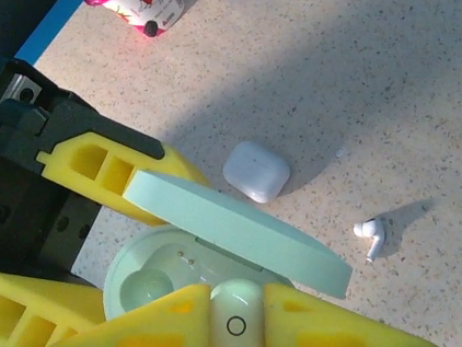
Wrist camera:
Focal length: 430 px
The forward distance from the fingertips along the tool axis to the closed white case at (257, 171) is 26.0 centimeters.
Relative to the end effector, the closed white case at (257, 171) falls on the right.
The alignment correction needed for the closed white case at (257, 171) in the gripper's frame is 2.0 centimeters to the right and 11.3 centimeters down.
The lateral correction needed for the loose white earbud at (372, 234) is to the right.
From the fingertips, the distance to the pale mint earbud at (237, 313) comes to 0.2 centimeters.
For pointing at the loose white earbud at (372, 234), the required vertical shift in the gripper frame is down.
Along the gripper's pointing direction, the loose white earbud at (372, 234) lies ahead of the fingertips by 19.6 centimeters.
